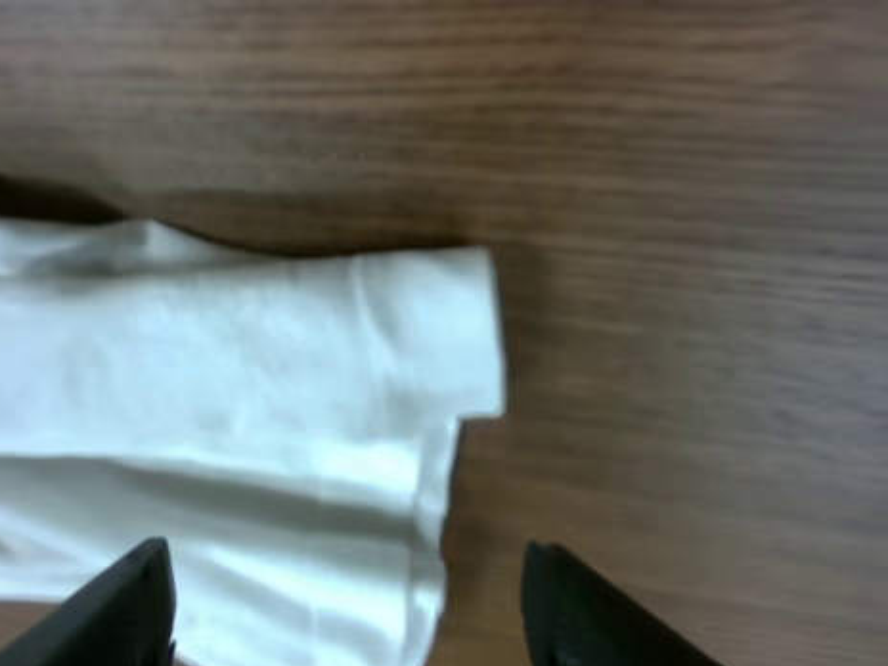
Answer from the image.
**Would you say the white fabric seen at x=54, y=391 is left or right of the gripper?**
left

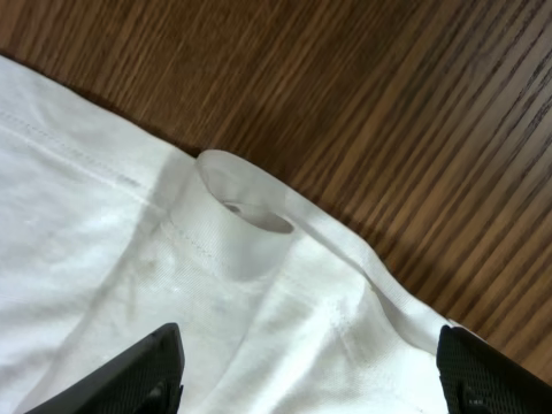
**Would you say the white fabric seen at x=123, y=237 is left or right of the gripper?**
left

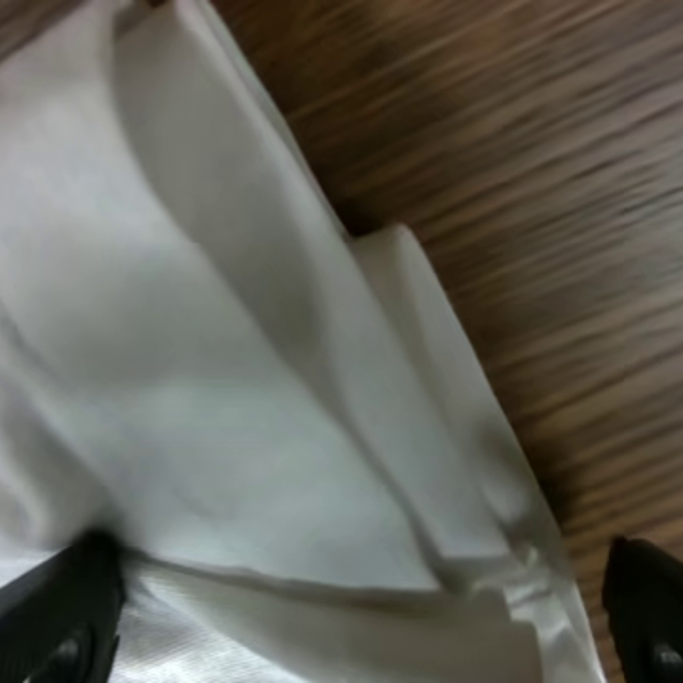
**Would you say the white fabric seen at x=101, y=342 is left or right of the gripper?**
left

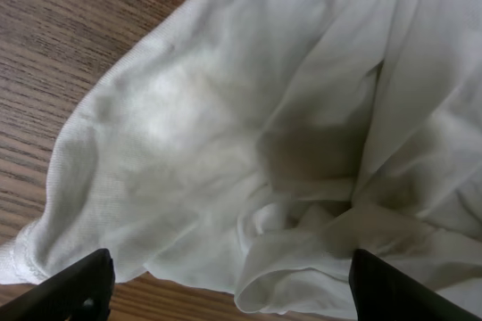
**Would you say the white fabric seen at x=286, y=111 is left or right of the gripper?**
right

